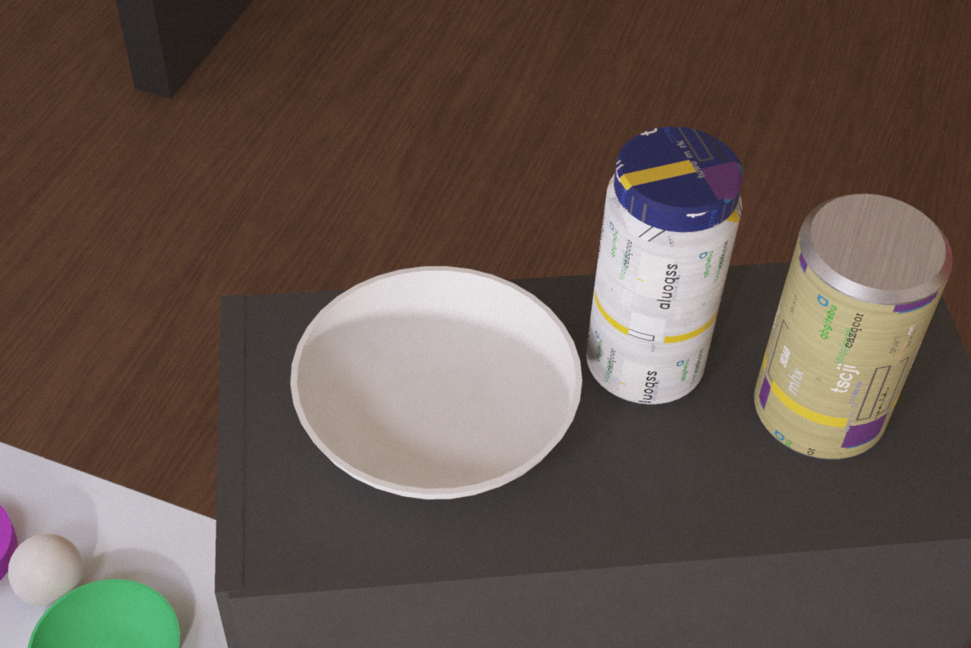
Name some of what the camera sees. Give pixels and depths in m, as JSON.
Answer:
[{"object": "jar", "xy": [663, 262], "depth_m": 0.604}, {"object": "can", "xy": [850, 323], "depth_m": 0.591}]

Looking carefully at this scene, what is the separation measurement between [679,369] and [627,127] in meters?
2.126

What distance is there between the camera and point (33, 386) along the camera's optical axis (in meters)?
2.277

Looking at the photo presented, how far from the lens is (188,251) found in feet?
8.157

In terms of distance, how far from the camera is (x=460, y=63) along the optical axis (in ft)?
9.369

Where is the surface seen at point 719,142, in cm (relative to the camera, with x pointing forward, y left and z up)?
(61.1, -10.4, 8.1)

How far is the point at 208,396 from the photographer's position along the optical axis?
227.4 cm

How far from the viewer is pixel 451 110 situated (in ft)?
9.050

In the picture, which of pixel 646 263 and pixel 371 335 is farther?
pixel 371 335

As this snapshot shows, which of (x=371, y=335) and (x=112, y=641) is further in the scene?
(x=112, y=641)

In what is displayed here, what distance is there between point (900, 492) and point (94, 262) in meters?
2.026

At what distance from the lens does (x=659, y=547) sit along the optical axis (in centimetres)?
63.4

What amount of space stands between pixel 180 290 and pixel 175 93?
54.0 cm

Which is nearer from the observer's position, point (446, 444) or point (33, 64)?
point (446, 444)

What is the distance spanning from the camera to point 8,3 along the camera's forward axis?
115.99 inches

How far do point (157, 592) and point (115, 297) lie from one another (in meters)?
1.239

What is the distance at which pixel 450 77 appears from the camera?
2.826m

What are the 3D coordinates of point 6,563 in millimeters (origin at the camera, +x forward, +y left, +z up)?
(1298, 452, -226)
